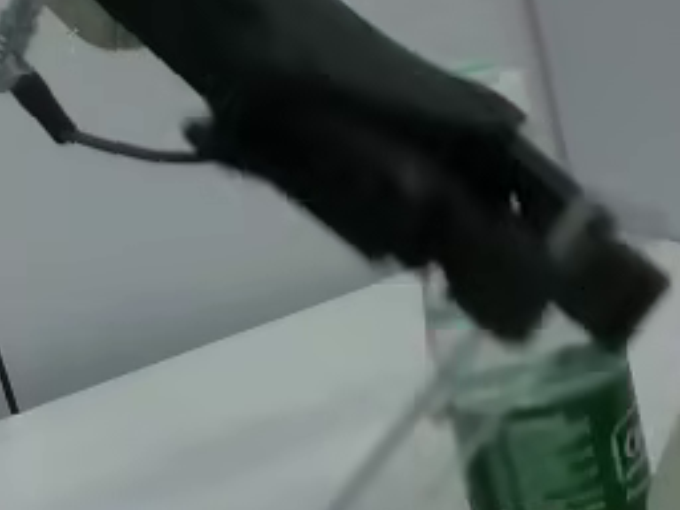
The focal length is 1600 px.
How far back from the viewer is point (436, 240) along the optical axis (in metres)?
0.360

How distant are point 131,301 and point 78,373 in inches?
2.04

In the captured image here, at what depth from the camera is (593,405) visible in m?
0.490

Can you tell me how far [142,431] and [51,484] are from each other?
0.059 m

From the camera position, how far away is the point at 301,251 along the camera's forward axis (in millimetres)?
942

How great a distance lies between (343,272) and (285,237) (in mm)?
43

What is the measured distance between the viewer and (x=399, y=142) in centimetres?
36.0

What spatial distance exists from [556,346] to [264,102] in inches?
6.28

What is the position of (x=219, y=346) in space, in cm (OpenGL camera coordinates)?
(-6.8, -5.1, -89.7)

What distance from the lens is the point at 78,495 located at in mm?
732

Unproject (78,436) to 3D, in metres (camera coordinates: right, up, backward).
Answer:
(-0.133, -0.092, -0.809)

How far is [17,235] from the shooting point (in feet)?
2.928

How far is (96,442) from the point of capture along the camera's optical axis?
794mm

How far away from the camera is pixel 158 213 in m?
0.912

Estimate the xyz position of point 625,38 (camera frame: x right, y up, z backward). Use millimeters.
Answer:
(151, 115, -865)

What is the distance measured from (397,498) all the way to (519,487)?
159 mm

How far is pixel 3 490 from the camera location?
758 mm
